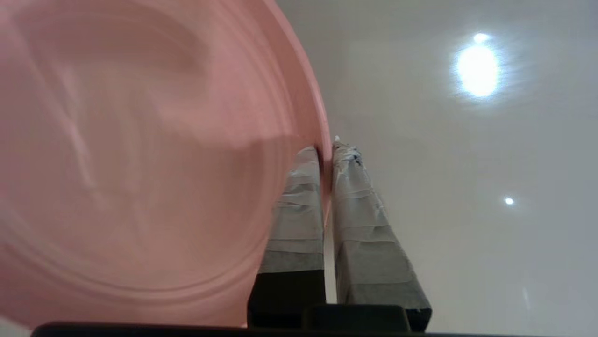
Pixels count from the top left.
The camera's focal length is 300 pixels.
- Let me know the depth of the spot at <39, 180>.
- ~173 millimetres.
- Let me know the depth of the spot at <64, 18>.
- ~156 millimetres.
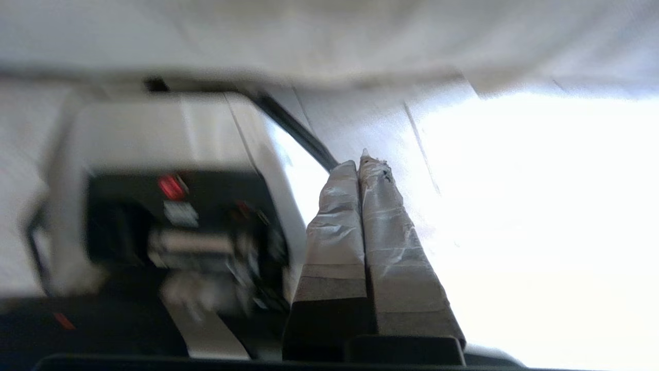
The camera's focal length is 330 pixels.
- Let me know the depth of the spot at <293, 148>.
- ~449 millimetres.
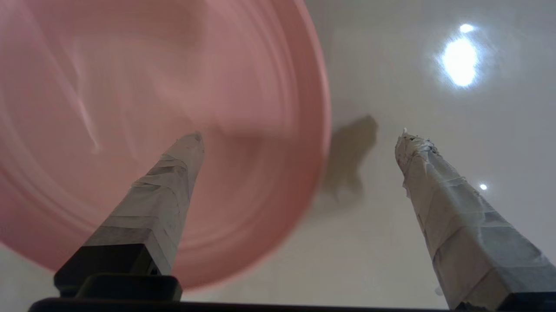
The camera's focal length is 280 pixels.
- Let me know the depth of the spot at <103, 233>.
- ~75 millimetres.
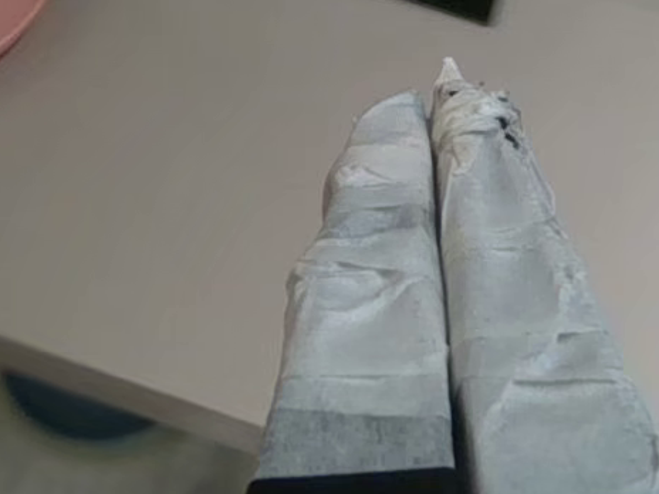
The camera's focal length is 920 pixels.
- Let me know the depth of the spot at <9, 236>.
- ~422 millimetres.
